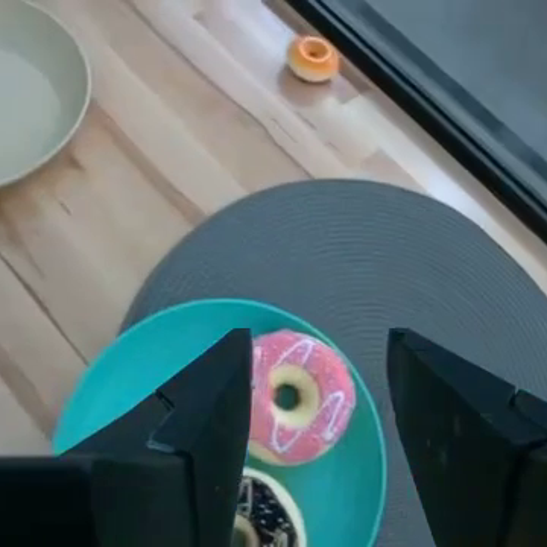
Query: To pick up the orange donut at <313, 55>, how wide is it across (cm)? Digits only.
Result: 4.9
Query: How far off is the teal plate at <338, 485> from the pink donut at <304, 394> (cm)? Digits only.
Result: 6.2
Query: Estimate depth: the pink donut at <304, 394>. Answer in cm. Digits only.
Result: 30.8
